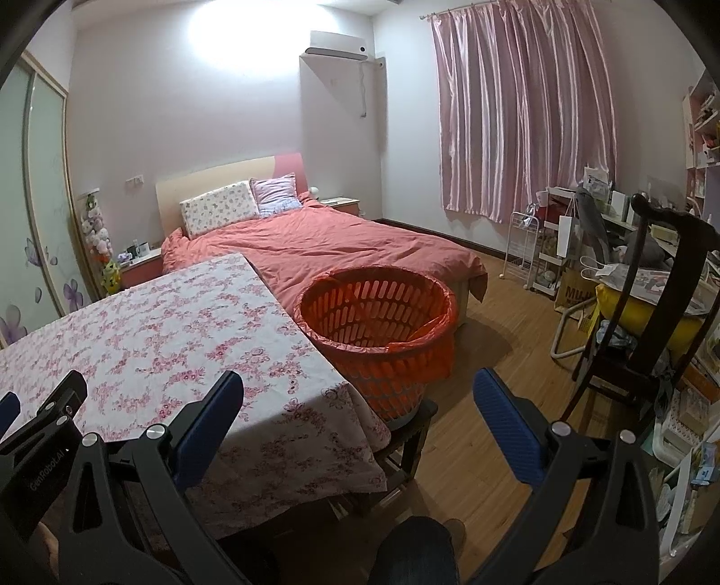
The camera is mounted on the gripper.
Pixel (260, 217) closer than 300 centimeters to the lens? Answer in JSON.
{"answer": true}
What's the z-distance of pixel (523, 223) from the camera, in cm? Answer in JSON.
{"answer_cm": 175.1}
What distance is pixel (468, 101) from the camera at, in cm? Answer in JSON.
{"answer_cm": 194.0}
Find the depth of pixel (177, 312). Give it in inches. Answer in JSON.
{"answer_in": 17.2}
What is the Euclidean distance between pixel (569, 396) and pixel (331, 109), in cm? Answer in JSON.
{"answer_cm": 322.7}
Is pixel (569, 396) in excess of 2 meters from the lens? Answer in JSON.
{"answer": false}
